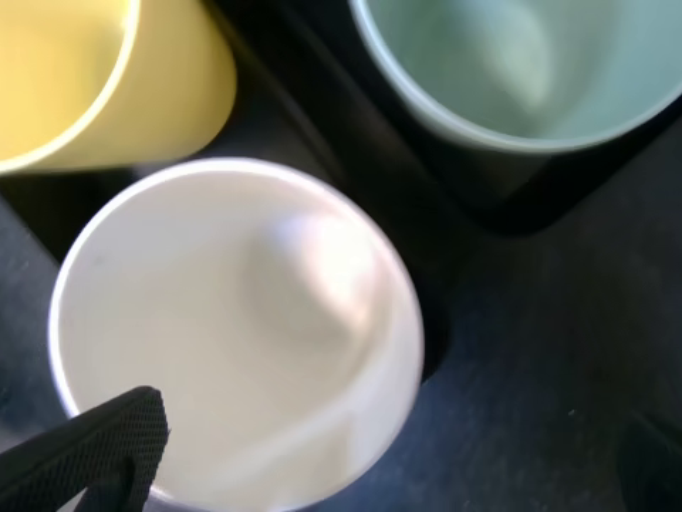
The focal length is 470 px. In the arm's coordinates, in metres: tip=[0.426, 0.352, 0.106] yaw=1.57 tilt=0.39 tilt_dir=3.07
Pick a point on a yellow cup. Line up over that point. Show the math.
Yellow cup: pixel (87, 84)
Where the gripper would land: (387, 329)
Error right in the image ≈ -0.105 m
Error up in the image ≈ 0.085 m
Image right, in the arm's axes = (cos(yaw), sin(yaw)) = (cos(1.57), sin(1.57)) = (0.001, 1.000)
Image up, in the arm's axes = (-sin(yaw), cos(yaw)) = (-1.000, 0.001)
Move = error right * image right + error up * image up = -0.105 * (0.001, 1.000) + 0.085 * (-1.000, 0.001) = (-0.085, -0.105) m
Target = tip + move = (0.426, 0.352) + (-0.085, -0.105) = (0.341, 0.247) m
Length of the move = sqrt((-0.085)^2 + (-0.105)^2) = 0.135 m
Already lined up (within 0.02 m)? 0.135 >= 0.02, so no
